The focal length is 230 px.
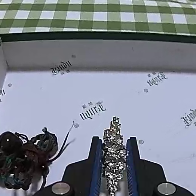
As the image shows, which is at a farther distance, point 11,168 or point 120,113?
point 120,113

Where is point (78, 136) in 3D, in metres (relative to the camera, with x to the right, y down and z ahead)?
(-0.012, 0.025, 0.146)

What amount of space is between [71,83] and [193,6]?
0.577 feet

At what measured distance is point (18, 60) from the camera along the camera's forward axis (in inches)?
6.88

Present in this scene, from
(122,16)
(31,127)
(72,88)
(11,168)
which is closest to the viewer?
(11,168)

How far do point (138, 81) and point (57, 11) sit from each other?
12.7 cm

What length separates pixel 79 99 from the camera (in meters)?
0.164

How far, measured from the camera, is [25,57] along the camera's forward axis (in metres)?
0.173

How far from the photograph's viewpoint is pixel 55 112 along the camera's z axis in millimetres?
157

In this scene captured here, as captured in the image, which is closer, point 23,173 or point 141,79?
point 23,173

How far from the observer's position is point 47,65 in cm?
17.9

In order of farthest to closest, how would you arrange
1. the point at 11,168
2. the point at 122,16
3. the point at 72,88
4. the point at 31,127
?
1. the point at 122,16
2. the point at 72,88
3. the point at 31,127
4. the point at 11,168

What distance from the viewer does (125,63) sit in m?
0.177

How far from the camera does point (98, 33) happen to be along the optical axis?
162 millimetres

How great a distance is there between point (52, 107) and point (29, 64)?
0.045 m

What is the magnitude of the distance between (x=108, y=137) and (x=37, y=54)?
86 mm

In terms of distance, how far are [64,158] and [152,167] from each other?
0.204 feet

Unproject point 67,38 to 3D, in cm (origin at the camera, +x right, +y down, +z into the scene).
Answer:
(-2.3, -4.3, 16.2)

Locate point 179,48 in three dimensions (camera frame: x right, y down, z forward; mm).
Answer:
(62, -38, 167)

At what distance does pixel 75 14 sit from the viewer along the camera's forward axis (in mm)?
231

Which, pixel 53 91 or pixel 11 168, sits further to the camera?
pixel 53 91

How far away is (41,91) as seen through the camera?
6.57 inches
